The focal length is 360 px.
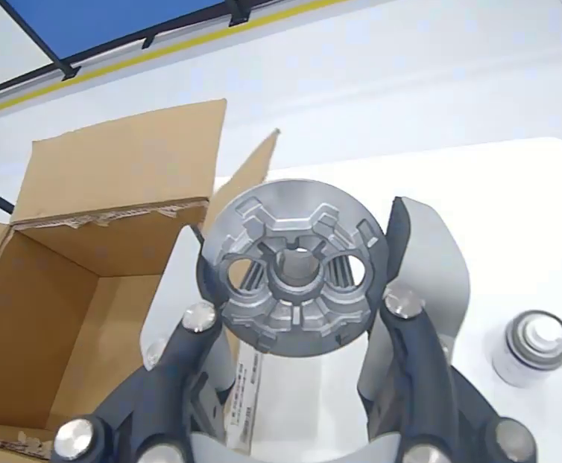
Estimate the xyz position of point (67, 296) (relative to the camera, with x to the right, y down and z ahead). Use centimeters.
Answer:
(-29.9, 9.3, 53.4)

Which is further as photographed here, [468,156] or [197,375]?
[468,156]

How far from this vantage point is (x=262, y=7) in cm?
223.3

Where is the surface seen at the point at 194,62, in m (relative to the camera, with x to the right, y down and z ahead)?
(-0.535, -1.019, 2.180)

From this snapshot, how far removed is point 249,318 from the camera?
117mm

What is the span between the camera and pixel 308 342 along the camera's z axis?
0.387ft

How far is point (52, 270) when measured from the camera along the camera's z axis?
1.694 feet

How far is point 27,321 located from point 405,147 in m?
1.186

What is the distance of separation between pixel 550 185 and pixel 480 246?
0.366 ft

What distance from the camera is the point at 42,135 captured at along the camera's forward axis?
2.349m

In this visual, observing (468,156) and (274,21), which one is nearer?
(468,156)

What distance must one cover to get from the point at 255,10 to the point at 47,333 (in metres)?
2.322

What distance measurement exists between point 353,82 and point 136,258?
4.518ft

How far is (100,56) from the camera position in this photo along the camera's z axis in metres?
2.718

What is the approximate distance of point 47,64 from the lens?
8.898ft

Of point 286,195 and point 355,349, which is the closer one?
point 286,195

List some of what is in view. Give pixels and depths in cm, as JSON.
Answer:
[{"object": "open cardboard box", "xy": [122, 160], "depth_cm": 42.0}, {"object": "white tabletop", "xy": [515, 206], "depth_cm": 38.2}, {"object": "small can", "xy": [533, 350], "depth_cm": 24.5}]

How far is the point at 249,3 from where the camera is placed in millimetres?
2217
